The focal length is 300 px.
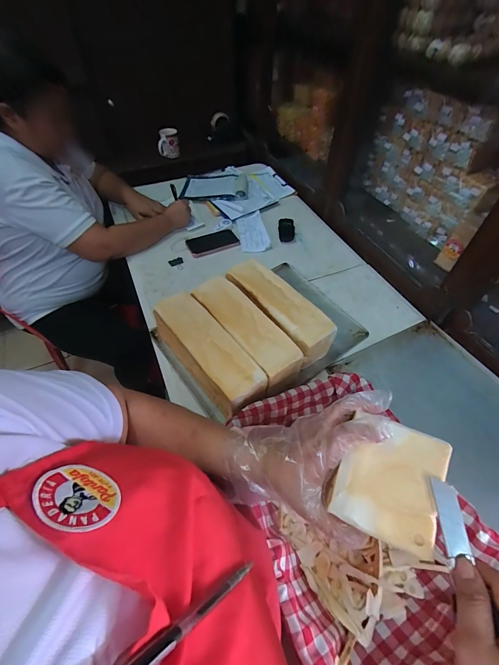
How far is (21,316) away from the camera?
3.051 ft

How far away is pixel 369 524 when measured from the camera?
278mm

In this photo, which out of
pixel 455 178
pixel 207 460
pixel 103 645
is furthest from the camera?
pixel 455 178

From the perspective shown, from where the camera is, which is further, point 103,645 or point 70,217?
point 70,217

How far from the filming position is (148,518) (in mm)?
211

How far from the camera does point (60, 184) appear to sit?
0.755 m

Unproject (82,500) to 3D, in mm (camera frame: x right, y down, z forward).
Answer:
(-104, 105, 189)

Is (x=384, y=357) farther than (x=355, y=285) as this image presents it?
No

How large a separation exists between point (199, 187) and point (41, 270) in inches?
23.42

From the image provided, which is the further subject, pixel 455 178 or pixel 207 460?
pixel 455 178

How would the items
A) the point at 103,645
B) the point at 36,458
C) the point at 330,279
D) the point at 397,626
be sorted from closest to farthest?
the point at 103,645, the point at 36,458, the point at 397,626, the point at 330,279

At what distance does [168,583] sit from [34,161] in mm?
895

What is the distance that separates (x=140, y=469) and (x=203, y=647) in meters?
0.115

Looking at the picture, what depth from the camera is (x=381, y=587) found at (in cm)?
43.6

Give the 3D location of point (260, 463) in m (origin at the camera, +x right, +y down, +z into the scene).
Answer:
(0.013, 0.149, 0.342)

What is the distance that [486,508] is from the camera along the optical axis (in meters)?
0.545

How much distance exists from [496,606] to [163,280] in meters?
0.824

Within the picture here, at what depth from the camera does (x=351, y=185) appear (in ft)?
3.315

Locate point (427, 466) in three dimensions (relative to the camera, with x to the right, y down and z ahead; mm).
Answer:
(168, 126, 285)

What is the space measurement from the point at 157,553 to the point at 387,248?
1045 millimetres

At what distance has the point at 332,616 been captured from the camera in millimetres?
422

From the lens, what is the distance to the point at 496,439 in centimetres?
62.2

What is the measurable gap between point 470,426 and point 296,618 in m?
0.521
